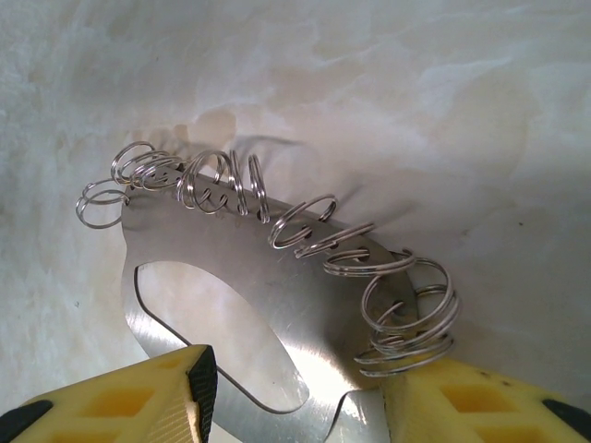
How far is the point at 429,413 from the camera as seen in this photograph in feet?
0.204

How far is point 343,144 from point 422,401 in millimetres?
73

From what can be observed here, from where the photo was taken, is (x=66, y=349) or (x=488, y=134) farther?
(x=66, y=349)

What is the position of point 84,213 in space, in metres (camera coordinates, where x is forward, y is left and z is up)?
(0.208, 0.122, 0.007)

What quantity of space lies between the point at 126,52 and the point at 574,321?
22.5 cm

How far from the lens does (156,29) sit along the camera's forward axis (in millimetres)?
181

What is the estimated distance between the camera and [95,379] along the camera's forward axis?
7.2 centimetres

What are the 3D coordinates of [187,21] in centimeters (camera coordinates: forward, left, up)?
(16.6, 5.0, 9.4)

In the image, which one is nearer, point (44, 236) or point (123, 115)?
point (123, 115)

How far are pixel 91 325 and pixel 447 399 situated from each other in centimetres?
18.6

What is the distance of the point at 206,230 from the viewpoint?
0.139 m

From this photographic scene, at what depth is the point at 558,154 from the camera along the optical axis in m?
0.078

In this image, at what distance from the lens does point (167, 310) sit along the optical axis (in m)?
0.154

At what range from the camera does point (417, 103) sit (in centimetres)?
9.8

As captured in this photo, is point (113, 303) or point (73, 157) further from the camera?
point (73, 157)

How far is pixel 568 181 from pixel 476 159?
1.9cm

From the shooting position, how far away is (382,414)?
0.310 ft

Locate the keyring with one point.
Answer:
(333, 243)
